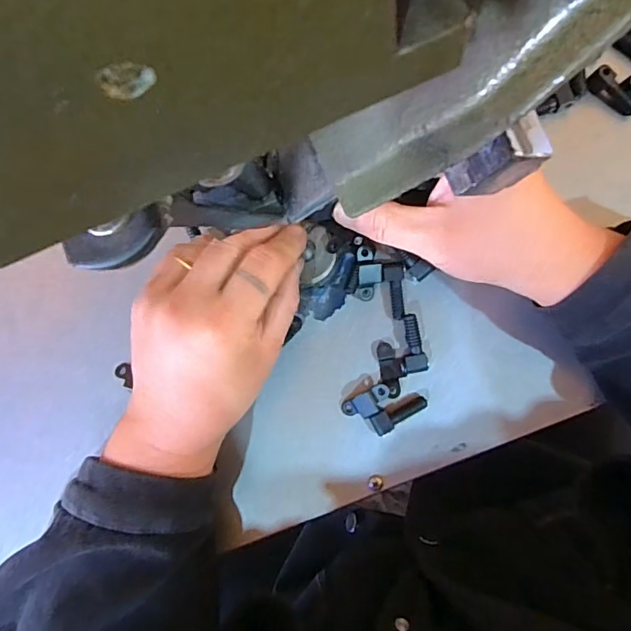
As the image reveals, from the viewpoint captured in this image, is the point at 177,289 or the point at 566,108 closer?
the point at 177,289

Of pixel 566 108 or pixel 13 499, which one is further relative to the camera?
pixel 13 499

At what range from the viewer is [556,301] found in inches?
9.13

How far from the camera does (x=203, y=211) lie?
18.0 cm

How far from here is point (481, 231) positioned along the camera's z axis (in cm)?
22.0

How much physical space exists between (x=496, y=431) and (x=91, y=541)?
0.754 feet

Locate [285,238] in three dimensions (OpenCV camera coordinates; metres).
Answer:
(-0.015, -0.040, 0.262)

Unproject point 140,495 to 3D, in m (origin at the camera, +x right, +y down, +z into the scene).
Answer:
(-0.087, 0.090, 0.256)

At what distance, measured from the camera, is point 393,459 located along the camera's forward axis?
12.21 inches

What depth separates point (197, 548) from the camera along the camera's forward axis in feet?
0.94

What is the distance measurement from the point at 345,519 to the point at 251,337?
31.1cm

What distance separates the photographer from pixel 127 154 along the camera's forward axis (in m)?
0.10

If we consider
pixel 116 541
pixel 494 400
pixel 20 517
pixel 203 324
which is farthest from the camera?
pixel 20 517

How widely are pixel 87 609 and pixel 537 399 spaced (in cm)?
26.9

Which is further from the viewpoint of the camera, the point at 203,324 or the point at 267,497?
the point at 267,497

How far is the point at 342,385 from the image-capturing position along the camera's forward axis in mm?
317

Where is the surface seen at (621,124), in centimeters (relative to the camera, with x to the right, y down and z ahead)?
(19.7, -12.3, 31.0)

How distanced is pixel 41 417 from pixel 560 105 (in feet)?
1.29

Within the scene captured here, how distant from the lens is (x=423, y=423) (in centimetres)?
30.8

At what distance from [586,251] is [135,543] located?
0.26 m

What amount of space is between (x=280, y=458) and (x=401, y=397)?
0.09 m

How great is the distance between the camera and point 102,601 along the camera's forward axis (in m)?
0.26

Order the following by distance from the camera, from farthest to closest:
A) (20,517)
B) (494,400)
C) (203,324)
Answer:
1. (20,517)
2. (494,400)
3. (203,324)
